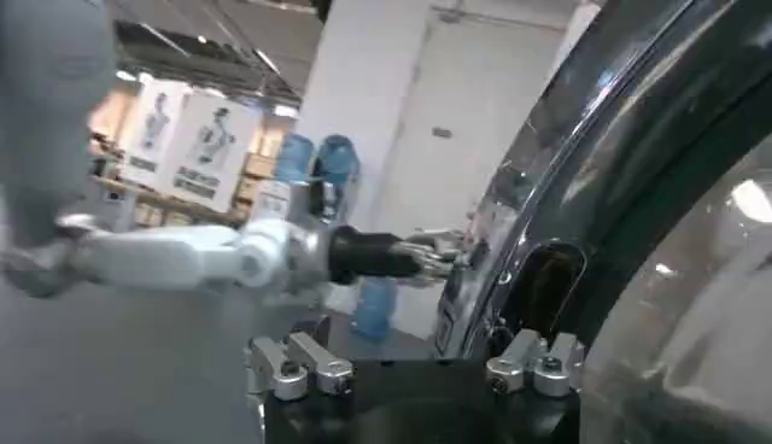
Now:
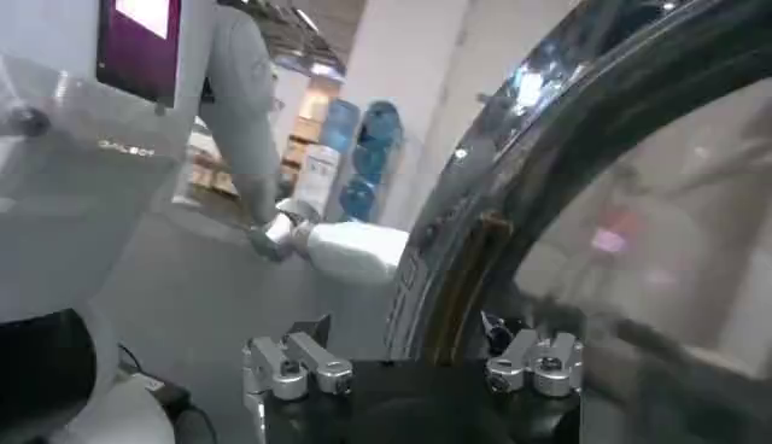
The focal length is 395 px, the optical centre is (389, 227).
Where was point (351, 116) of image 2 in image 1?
[305, 150]
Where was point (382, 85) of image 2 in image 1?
[338, 120]
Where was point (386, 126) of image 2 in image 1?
[342, 160]
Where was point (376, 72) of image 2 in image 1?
[332, 108]
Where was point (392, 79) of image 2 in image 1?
[348, 114]
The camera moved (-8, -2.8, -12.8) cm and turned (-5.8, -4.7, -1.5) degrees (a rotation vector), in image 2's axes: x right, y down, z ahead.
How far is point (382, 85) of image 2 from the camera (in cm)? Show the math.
In image 1: (338, 120)
Lens distortion: small
With the camera's turn undone = (338, 120) rotated by (5.8, 4.7, 1.5) degrees = (373, 76)
Shift in x = 373 - 382 = -9 px, too small to triangulate
Depth ≈ 353.4 cm
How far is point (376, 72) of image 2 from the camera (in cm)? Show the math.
In image 1: (332, 108)
Lens distortion: small
With the camera's turn undone = (332, 108) rotated by (5.8, 4.7, 1.5) degrees = (367, 63)
Shift in x = 367 - 376 = -9 px, too small to triangulate
Depth ≈ 354.7 cm
